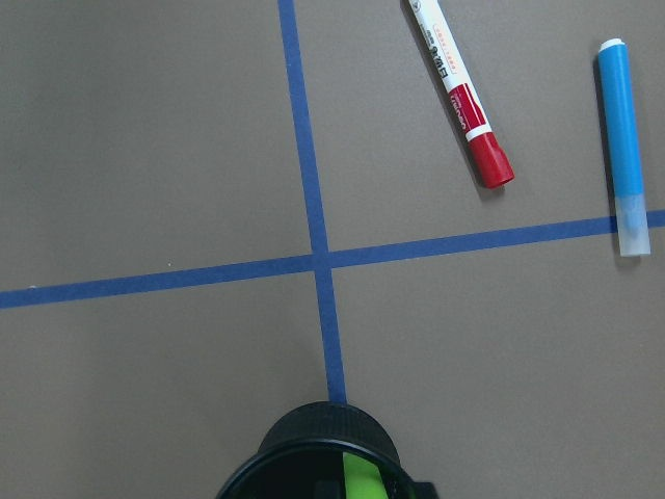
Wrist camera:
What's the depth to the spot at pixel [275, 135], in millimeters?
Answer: About 296mm from the camera.
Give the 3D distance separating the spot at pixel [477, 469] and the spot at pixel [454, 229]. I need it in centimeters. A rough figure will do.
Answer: About 14cm, straight-line.
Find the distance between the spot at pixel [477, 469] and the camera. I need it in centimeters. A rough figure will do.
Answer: The depth is 27cm.
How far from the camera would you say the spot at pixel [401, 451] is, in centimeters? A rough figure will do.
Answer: It's about 27cm away.
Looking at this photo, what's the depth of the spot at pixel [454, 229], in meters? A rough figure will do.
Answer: 0.29m.
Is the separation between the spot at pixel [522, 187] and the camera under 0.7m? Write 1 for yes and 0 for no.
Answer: 1
